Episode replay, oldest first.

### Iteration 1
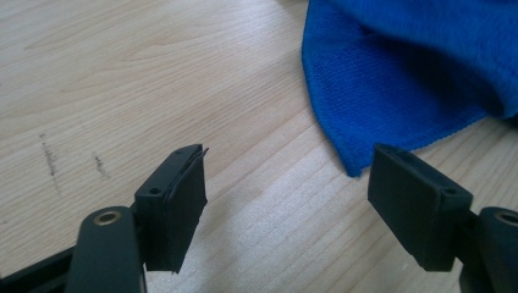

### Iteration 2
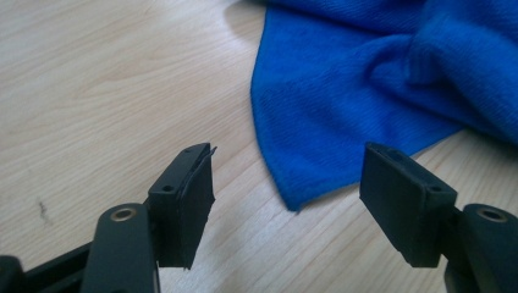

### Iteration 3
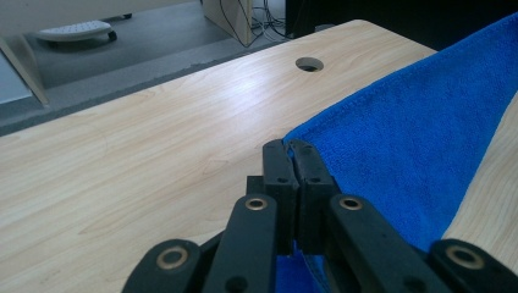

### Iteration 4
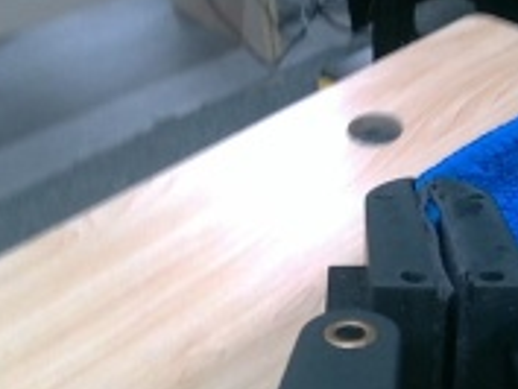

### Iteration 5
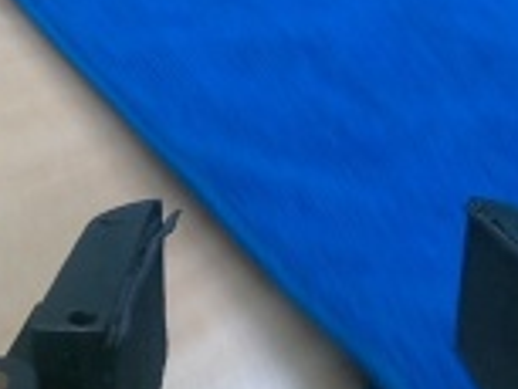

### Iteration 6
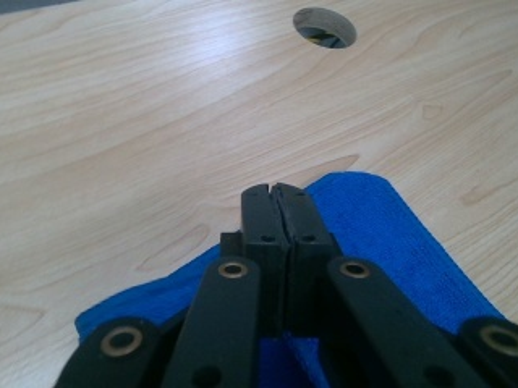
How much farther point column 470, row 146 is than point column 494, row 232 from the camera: 1.3 inches.
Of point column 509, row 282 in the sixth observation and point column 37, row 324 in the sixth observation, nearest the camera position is point column 37, row 324 in the sixth observation.
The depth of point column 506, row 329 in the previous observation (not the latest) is 3.6 inches.
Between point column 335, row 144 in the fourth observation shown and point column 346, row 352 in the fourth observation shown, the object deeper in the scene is point column 335, row 144 in the fourth observation shown.
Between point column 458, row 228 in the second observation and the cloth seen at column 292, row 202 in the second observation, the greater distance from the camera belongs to the cloth seen at column 292, row 202 in the second observation.
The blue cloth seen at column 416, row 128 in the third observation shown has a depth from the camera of 7.6 inches.
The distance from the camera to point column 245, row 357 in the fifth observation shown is 6.2 inches.
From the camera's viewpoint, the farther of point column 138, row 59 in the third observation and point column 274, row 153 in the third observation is point column 138, row 59 in the third observation.
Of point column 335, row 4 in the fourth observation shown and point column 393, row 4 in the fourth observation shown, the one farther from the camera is point column 335, row 4 in the fourth observation shown.
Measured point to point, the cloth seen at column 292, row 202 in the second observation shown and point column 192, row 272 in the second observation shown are 2.1 inches apart.
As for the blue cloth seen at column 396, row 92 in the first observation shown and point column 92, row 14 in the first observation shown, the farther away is point column 92, row 14 in the first observation shown.
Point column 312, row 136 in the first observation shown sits 5.4 inches from the camera.
